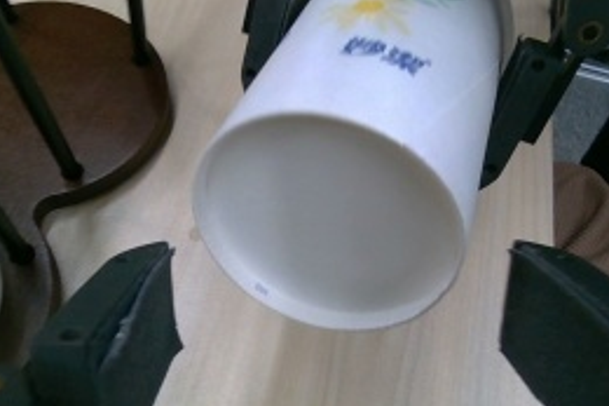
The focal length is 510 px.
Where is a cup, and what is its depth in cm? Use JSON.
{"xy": [336, 184], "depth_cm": 9.0}
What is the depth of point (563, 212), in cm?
30.6
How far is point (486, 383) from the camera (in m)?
0.191
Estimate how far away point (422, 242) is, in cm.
9.2
